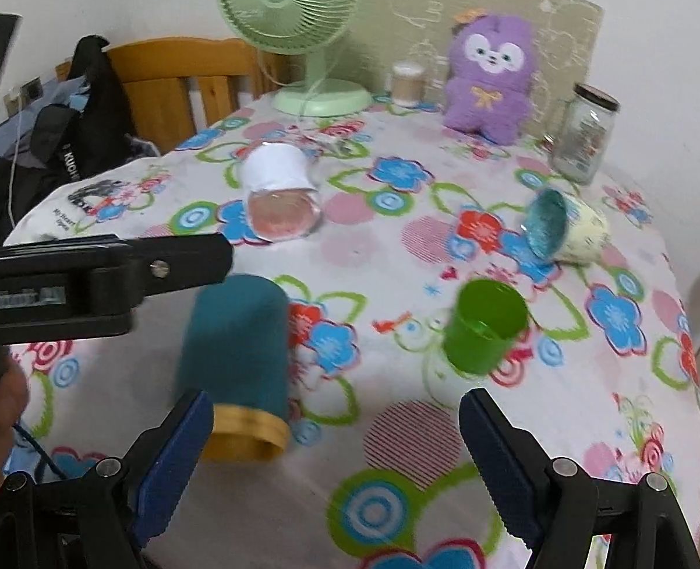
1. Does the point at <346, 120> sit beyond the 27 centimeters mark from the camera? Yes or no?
yes
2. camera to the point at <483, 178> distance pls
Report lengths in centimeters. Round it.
42 centimeters
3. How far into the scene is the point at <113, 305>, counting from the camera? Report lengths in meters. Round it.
0.07 meters
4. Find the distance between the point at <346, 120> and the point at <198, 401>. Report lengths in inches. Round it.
20 inches
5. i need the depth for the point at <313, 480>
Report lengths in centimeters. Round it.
18 centimeters
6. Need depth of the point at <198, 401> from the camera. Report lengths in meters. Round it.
0.10 meters
